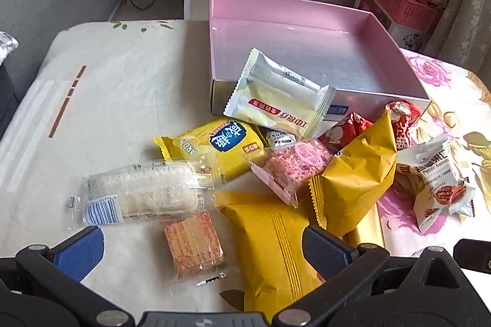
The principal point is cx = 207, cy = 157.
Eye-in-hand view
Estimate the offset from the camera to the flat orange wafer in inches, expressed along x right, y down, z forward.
(-0.2, 2.4, 8.3)
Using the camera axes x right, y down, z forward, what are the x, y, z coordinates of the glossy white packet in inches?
(2.7, -2.0, 10.2)
